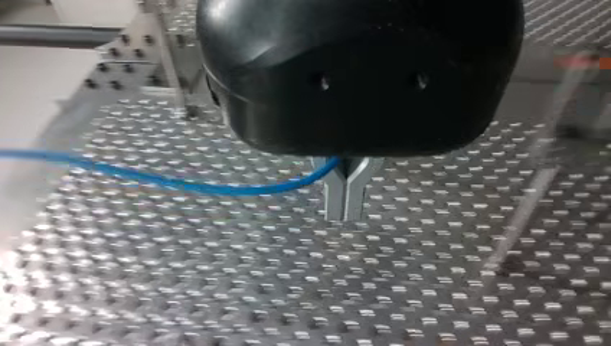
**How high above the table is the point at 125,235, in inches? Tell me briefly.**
Its height is 0.0 inches.

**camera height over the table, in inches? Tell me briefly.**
The camera is at 10.7 inches.

